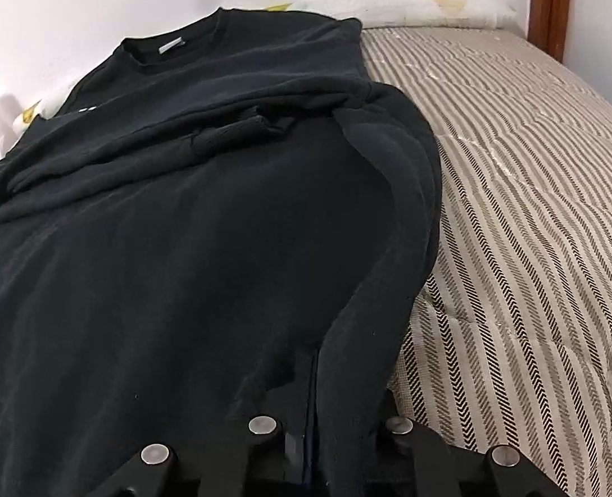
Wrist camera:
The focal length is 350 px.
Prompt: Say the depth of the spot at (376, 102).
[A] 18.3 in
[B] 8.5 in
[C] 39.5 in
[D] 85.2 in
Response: B

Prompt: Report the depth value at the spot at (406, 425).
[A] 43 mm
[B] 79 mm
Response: B

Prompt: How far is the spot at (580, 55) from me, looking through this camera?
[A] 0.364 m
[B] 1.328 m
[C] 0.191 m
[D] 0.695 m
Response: A

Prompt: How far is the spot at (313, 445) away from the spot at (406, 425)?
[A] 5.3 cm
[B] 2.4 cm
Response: B

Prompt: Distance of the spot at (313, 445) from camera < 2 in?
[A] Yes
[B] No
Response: B

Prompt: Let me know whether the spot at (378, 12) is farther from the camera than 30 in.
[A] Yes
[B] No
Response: B

